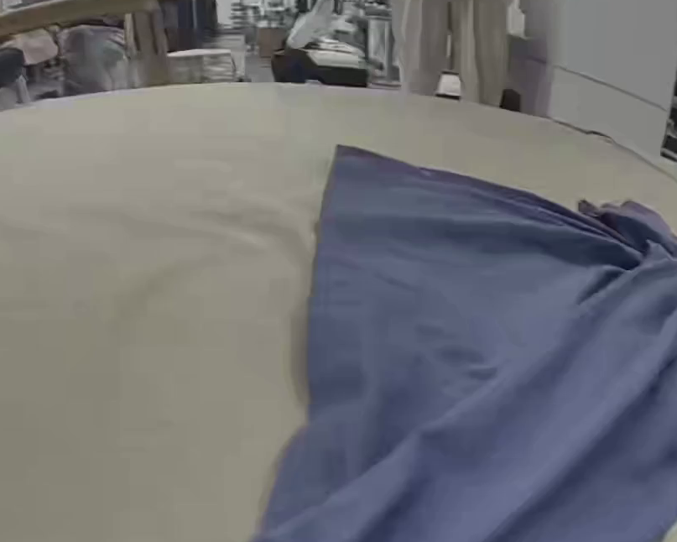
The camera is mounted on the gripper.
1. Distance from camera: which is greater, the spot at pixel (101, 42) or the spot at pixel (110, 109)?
spot at pixel (101, 42)
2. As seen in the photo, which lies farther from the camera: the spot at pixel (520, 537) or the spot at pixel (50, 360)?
spot at pixel (50, 360)
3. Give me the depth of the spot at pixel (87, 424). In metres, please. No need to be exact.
0.14
